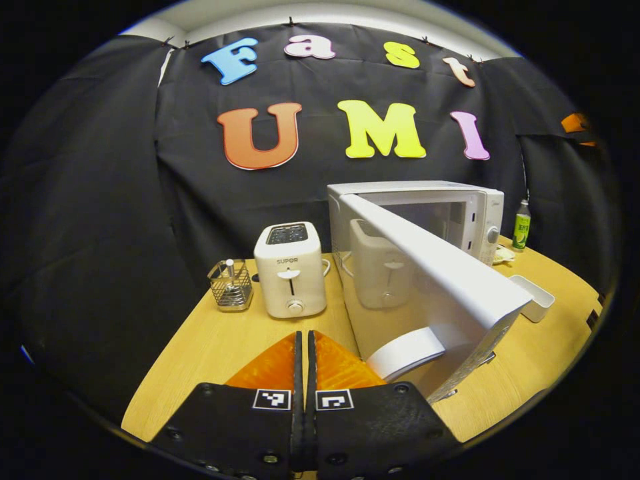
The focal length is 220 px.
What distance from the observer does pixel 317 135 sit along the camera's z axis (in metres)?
0.68

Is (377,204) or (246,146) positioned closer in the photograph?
(377,204)

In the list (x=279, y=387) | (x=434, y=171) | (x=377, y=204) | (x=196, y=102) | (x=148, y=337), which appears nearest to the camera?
(x=279, y=387)

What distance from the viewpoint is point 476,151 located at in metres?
0.70

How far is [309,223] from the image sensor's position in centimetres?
49.7

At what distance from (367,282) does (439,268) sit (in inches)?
4.83

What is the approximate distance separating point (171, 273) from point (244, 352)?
0.52 m

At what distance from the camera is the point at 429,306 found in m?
0.10

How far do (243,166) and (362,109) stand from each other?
0.51 meters

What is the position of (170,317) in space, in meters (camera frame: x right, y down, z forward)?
(-0.533, 0.315, 0.576)

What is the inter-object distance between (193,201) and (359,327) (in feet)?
2.26

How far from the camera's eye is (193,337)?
0.30m

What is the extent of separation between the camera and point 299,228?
460mm

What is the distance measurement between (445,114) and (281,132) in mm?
746

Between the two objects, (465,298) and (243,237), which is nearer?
(465,298)

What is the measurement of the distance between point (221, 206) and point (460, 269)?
0.72m

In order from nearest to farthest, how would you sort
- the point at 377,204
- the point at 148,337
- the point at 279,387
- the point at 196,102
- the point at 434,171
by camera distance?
the point at 279,387 → the point at 377,204 → the point at 148,337 → the point at 196,102 → the point at 434,171

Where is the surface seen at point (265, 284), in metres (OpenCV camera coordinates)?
(-0.092, 0.086, 0.346)

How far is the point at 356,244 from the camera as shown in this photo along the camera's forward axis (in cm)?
25.0

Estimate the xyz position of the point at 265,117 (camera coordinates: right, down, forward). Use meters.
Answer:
(-0.190, -0.496, 0.624)

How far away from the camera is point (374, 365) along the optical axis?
3.77 inches

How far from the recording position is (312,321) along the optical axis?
14.36 inches

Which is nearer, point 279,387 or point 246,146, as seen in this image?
point 279,387
